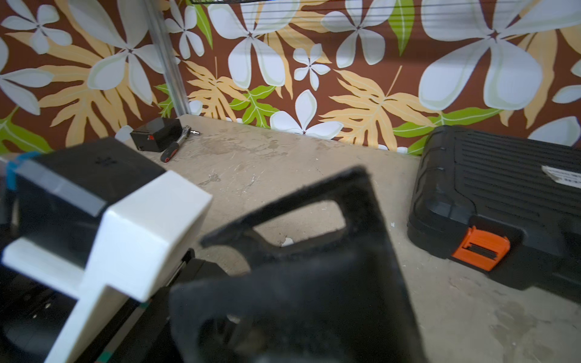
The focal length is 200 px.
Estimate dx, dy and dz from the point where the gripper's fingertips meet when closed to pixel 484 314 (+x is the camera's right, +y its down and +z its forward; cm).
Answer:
(21.1, 8.4, 12.6)

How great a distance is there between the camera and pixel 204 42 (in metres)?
0.599

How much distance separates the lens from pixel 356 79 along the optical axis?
48.1cm

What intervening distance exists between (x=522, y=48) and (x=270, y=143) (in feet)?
1.644

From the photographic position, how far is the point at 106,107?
22.16 inches

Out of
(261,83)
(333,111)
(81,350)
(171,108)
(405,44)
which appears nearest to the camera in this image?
(81,350)

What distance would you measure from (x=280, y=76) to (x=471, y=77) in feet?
1.373

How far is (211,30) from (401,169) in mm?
605

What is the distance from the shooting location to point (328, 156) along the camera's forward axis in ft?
1.574

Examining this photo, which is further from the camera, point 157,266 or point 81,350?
point 81,350

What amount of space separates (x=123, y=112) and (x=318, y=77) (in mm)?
573

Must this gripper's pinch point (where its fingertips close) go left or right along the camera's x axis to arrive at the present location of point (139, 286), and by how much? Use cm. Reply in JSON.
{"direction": "left", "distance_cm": 4.7}

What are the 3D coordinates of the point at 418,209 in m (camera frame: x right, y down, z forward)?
(0.166, 0.034, 0.264)

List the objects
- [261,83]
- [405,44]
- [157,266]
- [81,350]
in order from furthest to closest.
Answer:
1. [261,83]
2. [405,44]
3. [81,350]
4. [157,266]

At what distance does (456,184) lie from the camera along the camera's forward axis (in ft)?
0.870

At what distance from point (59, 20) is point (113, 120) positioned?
0.215 meters

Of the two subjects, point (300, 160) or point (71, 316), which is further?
point (300, 160)

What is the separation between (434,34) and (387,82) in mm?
104

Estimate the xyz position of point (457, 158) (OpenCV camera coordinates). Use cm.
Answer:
(25.9, -3.2, 31.3)

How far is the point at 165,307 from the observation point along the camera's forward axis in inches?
4.26

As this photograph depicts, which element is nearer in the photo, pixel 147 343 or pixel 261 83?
pixel 147 343

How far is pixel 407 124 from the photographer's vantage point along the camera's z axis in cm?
48.4

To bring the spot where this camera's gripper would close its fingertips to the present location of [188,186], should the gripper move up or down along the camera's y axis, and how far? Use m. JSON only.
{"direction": "up", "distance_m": 0.049}

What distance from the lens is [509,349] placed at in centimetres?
19.8

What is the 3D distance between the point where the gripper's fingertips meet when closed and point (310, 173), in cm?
34.4

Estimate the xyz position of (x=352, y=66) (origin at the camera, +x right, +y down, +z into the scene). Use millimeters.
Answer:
(147, -248, 470)

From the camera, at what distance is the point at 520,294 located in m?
0.236
